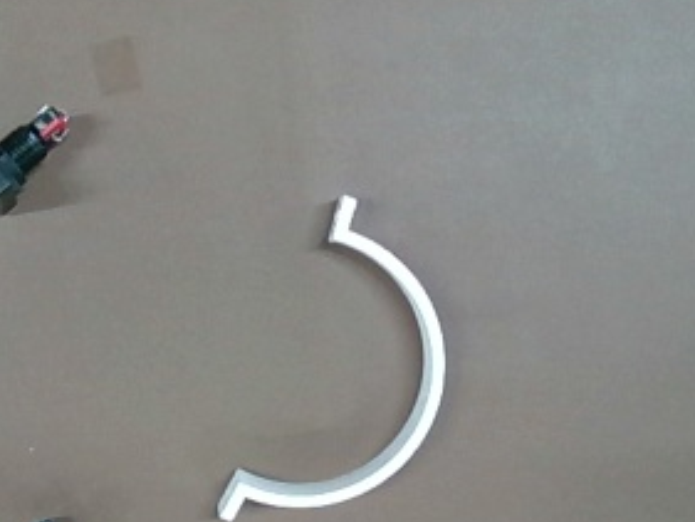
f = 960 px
Q: If you measured straight from pixel [624, 194] to pixel [542, 505] with a ruler, what would you get?
A: 18.6 centimeters
Q: Camera distance of pixel [241, 53]?
A: 55.1 centimeters
Q: What depth does the camera see pixel [671, 233] at?
A: 58.7 centimeters
